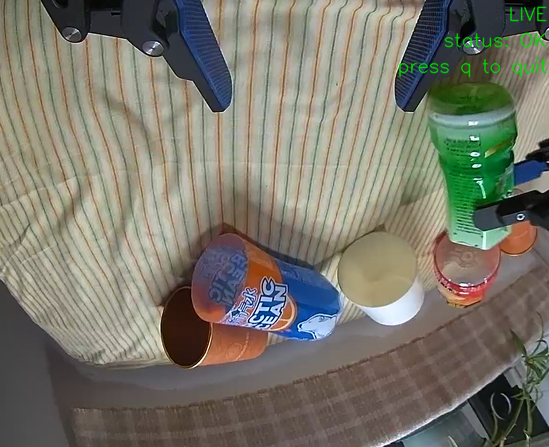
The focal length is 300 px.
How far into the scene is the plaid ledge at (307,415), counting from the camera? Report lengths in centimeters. 33.7 cm.
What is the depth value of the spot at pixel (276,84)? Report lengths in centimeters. 15.7 cm.
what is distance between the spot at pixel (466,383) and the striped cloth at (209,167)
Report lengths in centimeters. 46.1 cm.
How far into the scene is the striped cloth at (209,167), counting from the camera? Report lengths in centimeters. 18.5 cm.
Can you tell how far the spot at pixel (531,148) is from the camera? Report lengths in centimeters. 26.5 cm.
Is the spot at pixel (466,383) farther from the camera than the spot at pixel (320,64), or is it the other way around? The spot at pixel (466,383).
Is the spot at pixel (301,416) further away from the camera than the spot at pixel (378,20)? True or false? True.
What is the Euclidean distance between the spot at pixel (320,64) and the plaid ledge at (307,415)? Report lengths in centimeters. 39.5 cm.
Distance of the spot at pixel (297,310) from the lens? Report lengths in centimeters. 22.5 cm.
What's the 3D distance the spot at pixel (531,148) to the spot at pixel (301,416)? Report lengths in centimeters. 45.9 cm.
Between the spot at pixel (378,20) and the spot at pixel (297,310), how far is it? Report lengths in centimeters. 21.0 cm.
